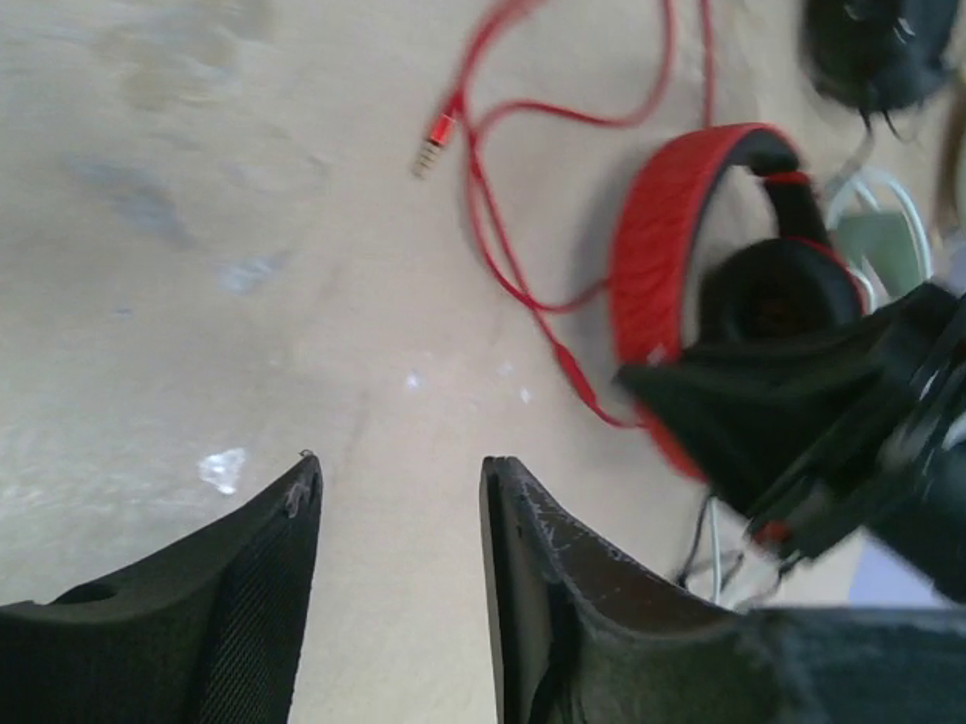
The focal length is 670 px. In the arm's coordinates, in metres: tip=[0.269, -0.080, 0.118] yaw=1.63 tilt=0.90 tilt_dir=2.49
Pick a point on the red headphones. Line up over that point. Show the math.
Red headphones: pixel (780, 290)
Where the gripper would land: (225, 380)
Error right in the picture ≈ 0.300 m
Error up in the picture ≈ 0.019 m
Picture right, in the arm's axes = (cos(yaw), sin(yaw)) = (cos(1.63), sin(1.63)) = (-0.059, 0.998)
Picture up, in the arm's axes = (-sin(yaw), cos(yaw)) = (-0.998, -0.059)
Move = error right × picture right + error up × picture up = 0.300 × (-0.059, 0.998) + 0.019 × (-0.998, -0.059) = (-0.037, 0.298) m
Goal = tip + move = (0.269, -0.080) + (-0.037, 0.298) = (0.232, 0.218) m
Length of the move = √((-0.037)² + 0.298²) = 0.300 m
Already lined up (within 0.02 m)? 0.300 ≥ 0.02, so no
